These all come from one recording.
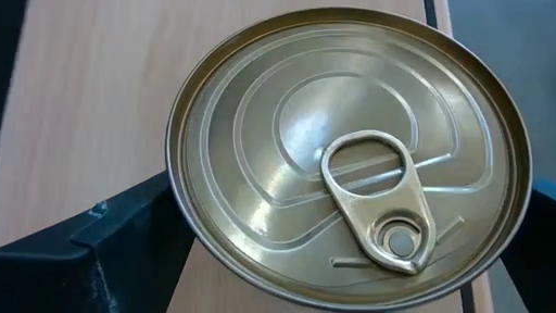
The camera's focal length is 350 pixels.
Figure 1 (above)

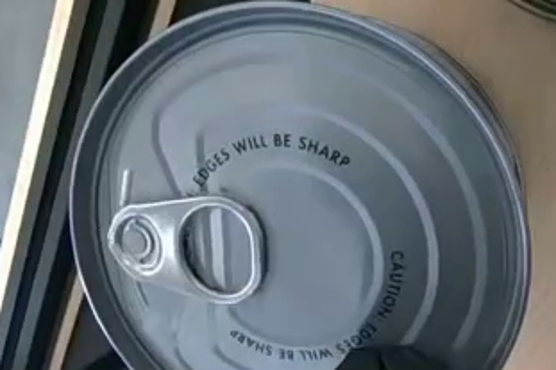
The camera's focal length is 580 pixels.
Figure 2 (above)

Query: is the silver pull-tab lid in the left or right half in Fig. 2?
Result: Left
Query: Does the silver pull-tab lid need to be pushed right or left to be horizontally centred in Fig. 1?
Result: Left
